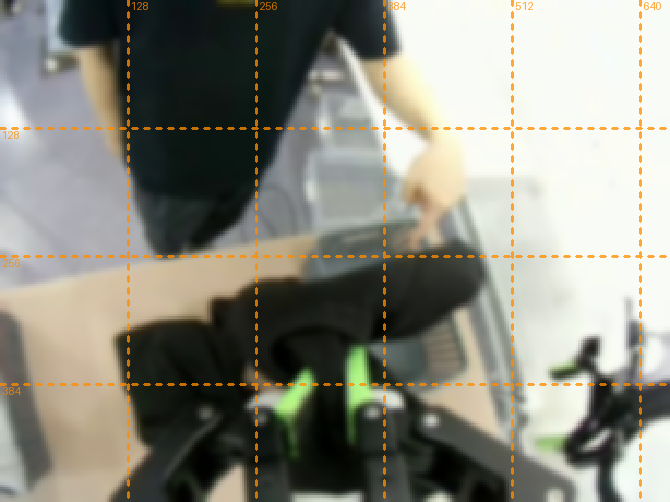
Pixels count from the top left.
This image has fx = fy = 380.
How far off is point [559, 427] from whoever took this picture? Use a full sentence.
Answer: In this image, the depth of point [559, 427] is roughly 1.58 metres.
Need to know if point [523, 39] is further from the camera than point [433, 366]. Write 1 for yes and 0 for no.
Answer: 1
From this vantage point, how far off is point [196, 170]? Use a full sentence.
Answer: The z-distance from the camera to point [196, 170] is 0.68 metres.
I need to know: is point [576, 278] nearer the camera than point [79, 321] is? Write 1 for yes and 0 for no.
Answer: 0
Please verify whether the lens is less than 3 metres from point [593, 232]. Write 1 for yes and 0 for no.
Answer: 1
